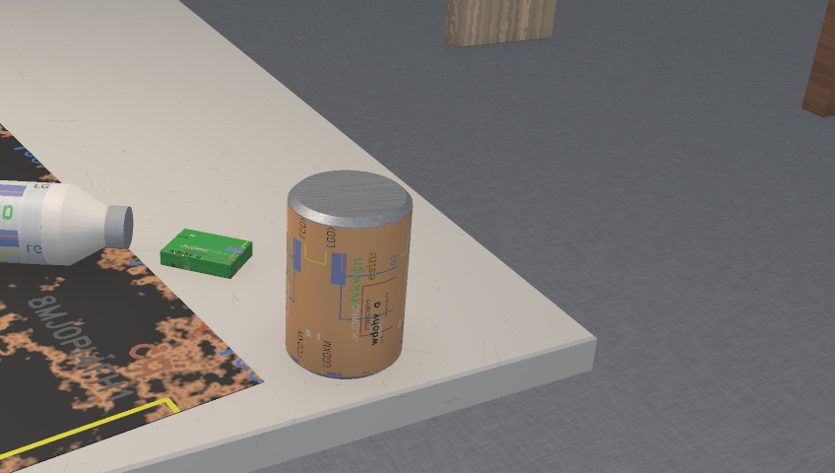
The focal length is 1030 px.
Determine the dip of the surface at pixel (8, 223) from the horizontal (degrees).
64 deg.
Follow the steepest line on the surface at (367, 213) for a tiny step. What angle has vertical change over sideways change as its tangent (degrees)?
2 deg.
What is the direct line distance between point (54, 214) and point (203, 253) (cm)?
10.3 centimeters.
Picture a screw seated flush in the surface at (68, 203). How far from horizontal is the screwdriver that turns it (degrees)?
49 deg.
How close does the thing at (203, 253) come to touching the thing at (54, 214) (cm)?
2.1 centimeters.
